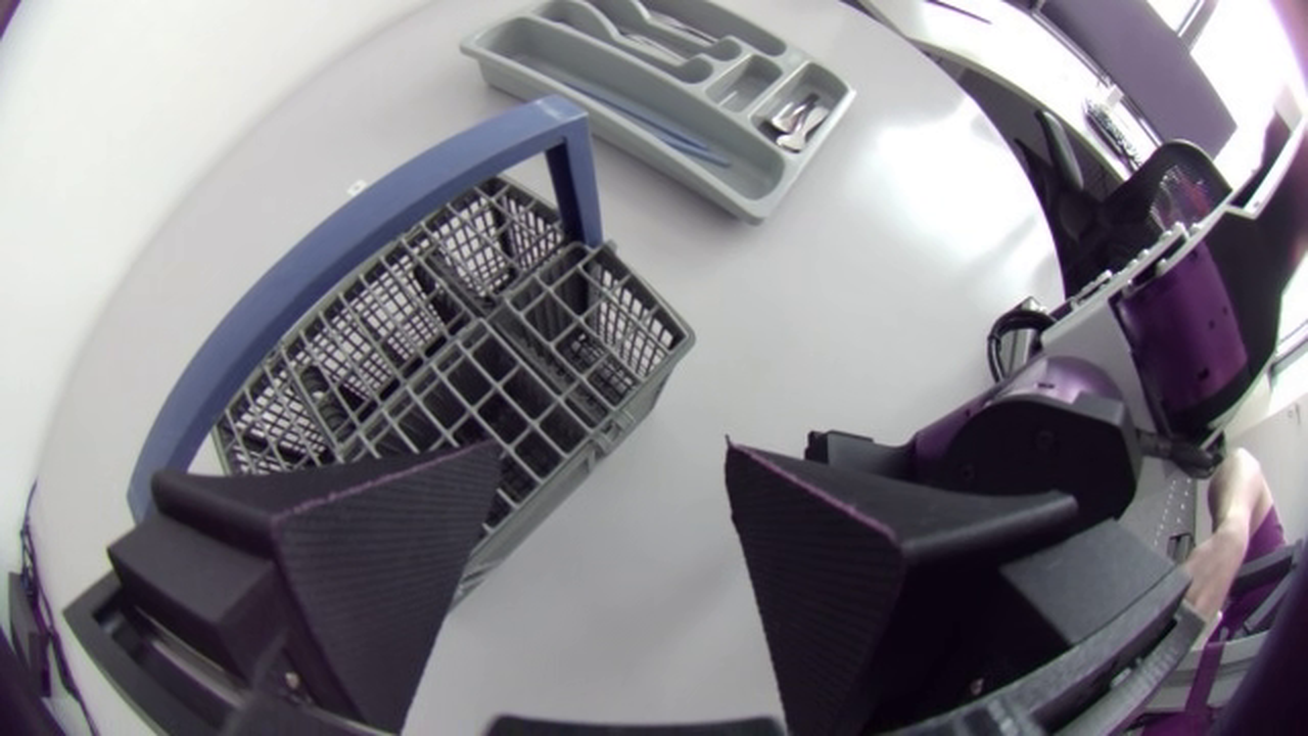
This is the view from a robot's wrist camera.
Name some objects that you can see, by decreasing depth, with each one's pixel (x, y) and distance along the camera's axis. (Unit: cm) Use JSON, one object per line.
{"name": "silver spoon", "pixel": [787, 117], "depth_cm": 44.6}
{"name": "gray cutlery tray", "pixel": [689, 88], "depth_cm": 38.7}

